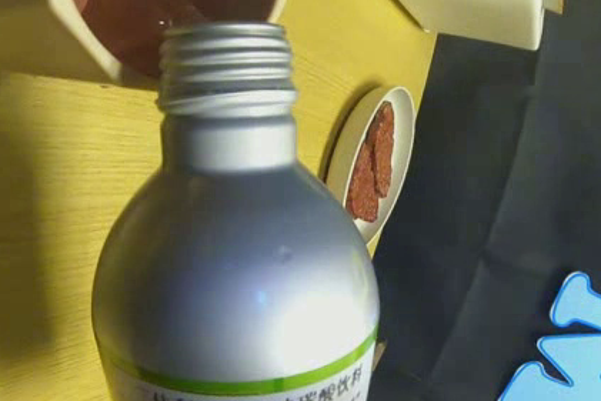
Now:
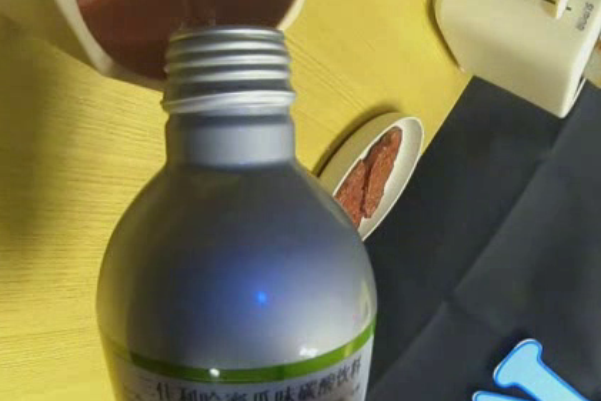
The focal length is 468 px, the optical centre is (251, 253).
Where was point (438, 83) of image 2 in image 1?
[410, 48]
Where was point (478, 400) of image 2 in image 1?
[544, 346]
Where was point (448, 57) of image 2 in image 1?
[411, 21]
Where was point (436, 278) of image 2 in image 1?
[467, 239]
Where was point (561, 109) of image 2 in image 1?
[533, 42]
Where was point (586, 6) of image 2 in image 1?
out of view
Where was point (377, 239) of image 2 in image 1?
[397, 216]
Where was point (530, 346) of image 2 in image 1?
[577, 278]
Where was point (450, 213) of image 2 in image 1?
[459, 172]
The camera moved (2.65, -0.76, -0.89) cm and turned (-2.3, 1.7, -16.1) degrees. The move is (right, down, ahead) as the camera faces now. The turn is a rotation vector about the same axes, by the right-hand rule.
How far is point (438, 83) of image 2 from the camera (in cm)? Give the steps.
In image 1: (410, 48)
Lens distortion: too large to triangulate
Estimated depth ≈ 52.8 cm
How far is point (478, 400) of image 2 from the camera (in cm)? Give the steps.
In image 1: (544, 346)
Lens distortion: too large to triangulate
Estimated depth ≈ 73.6 cm
